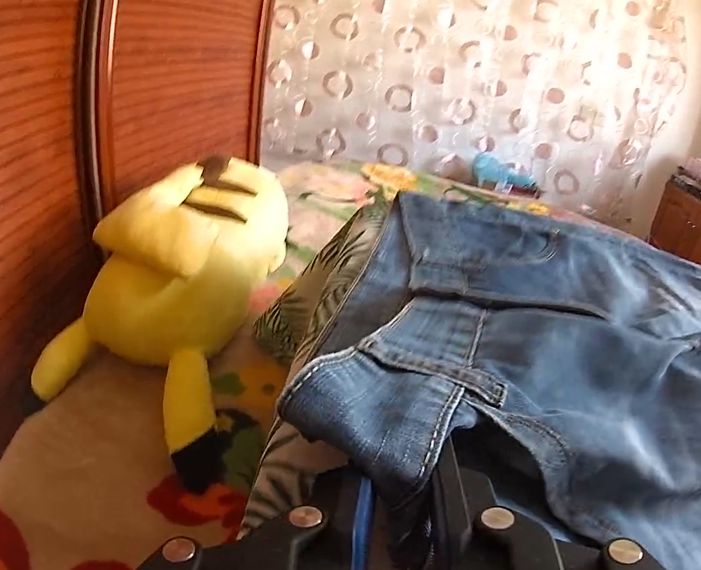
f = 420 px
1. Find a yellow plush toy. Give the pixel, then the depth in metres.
(x=184, y=282), 0.435 meters
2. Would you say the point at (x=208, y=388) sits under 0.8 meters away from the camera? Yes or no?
Yes
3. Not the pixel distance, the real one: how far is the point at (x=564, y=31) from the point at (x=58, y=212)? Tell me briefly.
I get 2.113 meters.
